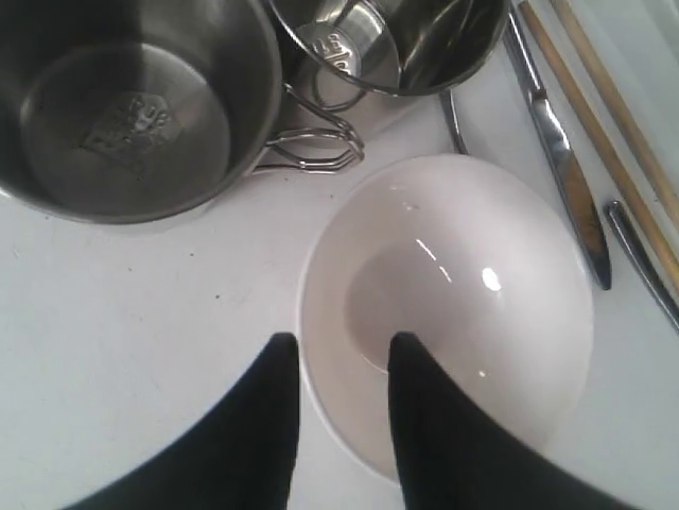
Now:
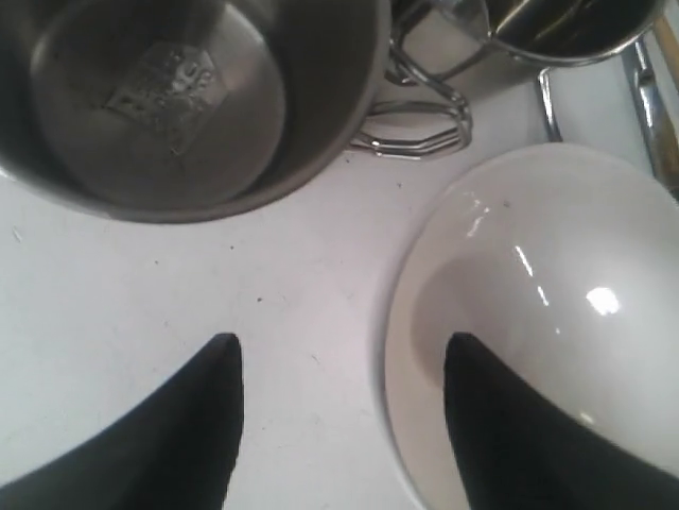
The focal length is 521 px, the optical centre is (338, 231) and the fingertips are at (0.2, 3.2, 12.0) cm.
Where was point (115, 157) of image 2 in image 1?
[91, 186]
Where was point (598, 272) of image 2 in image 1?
[487, 255]
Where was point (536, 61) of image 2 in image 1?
[401, 95]
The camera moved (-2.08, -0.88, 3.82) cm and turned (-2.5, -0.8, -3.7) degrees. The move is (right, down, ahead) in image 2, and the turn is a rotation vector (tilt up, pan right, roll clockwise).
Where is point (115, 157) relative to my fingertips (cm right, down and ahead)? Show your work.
Match in image 1: (91, 186)
Lens distortion: small
Corrected for the turn = (91, 186) rotated by (2.5, 0.8, 3.7) degrees = (103, 148)
Disparity in x = 103 − 115 = -12 px
Pixels from centre = 103 − 338 = -235 px
Depth = (focal length × move right − pixels from centre × move ahead) / disparity = (521 × (-2.08) − (-235) × 3.82) / (-12) = (-1083.68 − (-897.7)) / (-12) = -185.98 / (-12) = 15.5 cm
Right of the camera = (x − centre x) × depth / focal length = (115 − 338) × 15.5 / 521 = -6.6 cm
Down from the camera = (y − centre y) × depth / focal length = (157 − 231) × 15.5 / 521 = -2.2 cm
From the fingertips = (right, down, depth) − fingertips = (-6.6, -2.2, 15.5) − (0.2, 3.2, 12.0) = (-6.8, -5.4, 3.5) cm
If I closed now, would that point be between the fingertips? no
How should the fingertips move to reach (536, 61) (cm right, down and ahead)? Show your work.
Match in image 1: (401, 95)
Lens distortion: small
Corrected for the turn = (401, 95) rotated by (2.5, 0.8, 3.7) degrees = (419, 75)
Disparity in x = 419 − 536 = -117 px
Pixels from centre = 419 − 338 = 81 px
Depth = (focal length × move right − pixels from centre × move ahead) / disparity = (521 × (-2.08) − 81 × 3.82) / (-117) = (-1083.68 − 309.42) / (-117) = -1393.1 / (-117) = 11.9 cm
Right of the camera = (x − centre x) × depth / focal length = (536 − 338) × 11.9 / 521 = 4.5 cm
Down from the camera = (y − centre y) × depth / focal length = (61 − 231) × 11.9 / 521 = -3.9 cm
From the fingertips = (right, down, depth) − fingertips = (4.5, -3.9, 11.9) − (0.2, 3.2, 12.0) = (4.3, -7.1, -0.1) cm
If I closed now, would that point be between the fingertips? no
